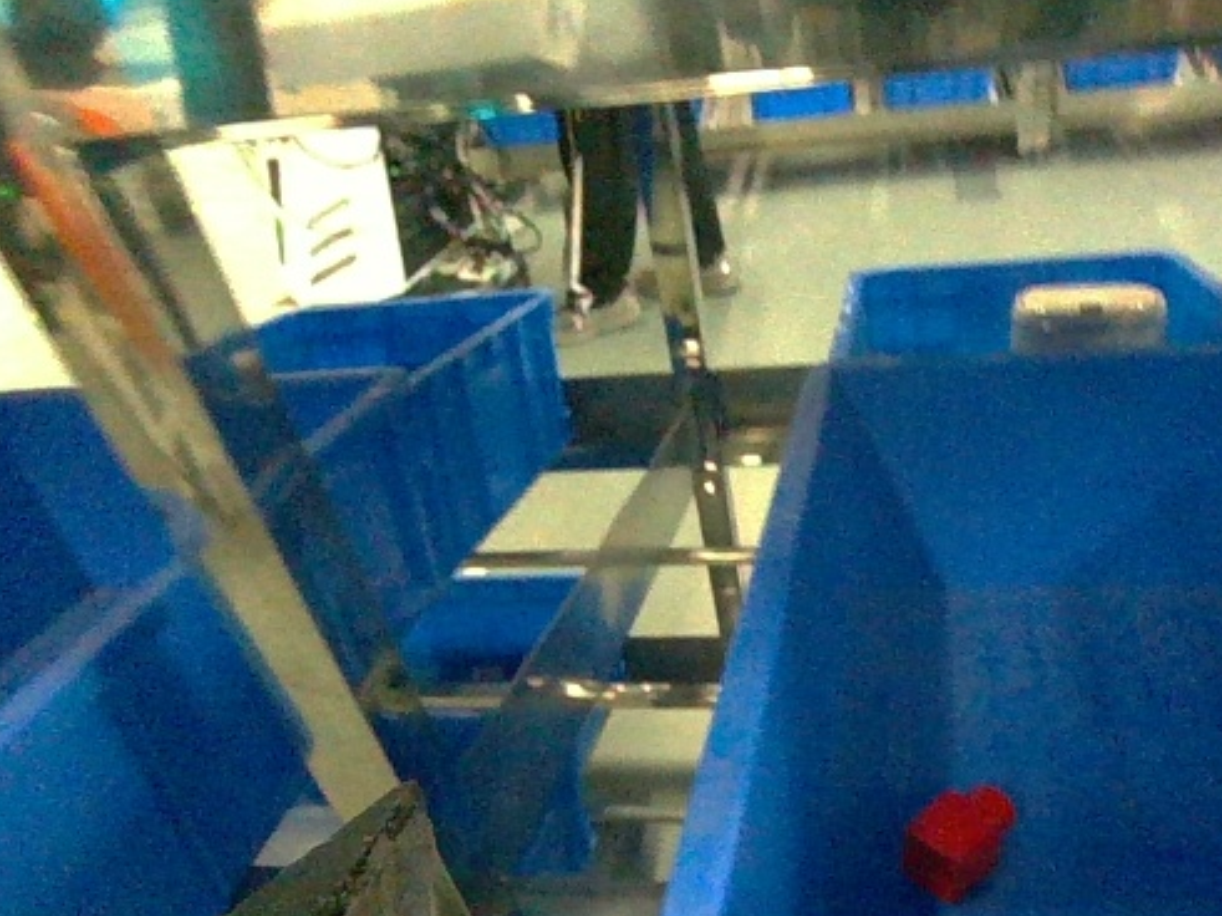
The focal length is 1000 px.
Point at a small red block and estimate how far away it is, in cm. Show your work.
Pixel: (956, 840)
Opposite edges: (924, 887), (990, 788)
Apparent size = √((990 − 924)² + (887 − 788)²) = 119 px
True size ≈ 5.8 cm
Distance from the camera = focal length × true size ÷ apparent size = 1000 × 5.8 ÷ 119 = 48.7 cm
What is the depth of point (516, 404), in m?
0.991
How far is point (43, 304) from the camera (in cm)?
29.0
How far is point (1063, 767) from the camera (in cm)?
56.2
